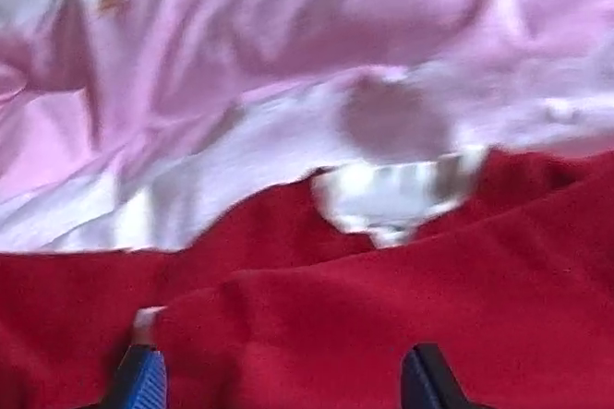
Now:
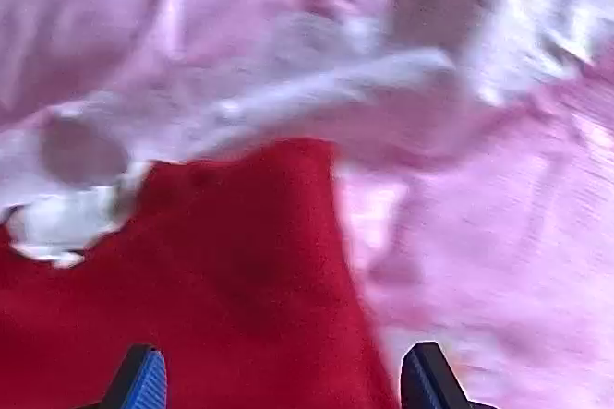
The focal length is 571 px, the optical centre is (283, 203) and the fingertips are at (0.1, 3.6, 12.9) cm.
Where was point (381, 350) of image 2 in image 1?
out of view
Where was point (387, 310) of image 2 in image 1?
out of view
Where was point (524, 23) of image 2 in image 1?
out of view
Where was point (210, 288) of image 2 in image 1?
[599, 283]
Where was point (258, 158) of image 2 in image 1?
out of view
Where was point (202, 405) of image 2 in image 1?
[603, 399]
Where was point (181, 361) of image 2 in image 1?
[571, 354]
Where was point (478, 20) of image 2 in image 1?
out of view
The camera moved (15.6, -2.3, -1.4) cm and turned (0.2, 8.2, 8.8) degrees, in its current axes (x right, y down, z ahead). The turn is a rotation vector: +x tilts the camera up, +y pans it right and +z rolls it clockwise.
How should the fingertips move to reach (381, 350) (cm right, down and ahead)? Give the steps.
Same point in image 1: out of view, so can't triangulate
Depth ~ 24.1 cm
Right of the camera ~ 4.3 cm
Down from the camera ~ 6.4 cm
Offset = (right, down, depth) - fingertips = (4.3, 6.4, 24.1) - (0.1, 3.6, 12.9) = (4.2, 2.8, 11.2) cm
Between the fingers? no
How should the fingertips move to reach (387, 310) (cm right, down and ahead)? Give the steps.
Same point in image 1: out of view, so can't triangulate
Depth ~ 25.9 cm
Right of the camera ~ 4.8 cm
Down from the camera ~ 5.0 cm
Offset = (right, down, depth) - fingertips = (4.8, 5.0, 25.9) - (0.1, 3.6, 12.9) = (4.7, 1.4, 13.0) cm
Between the fingers? no
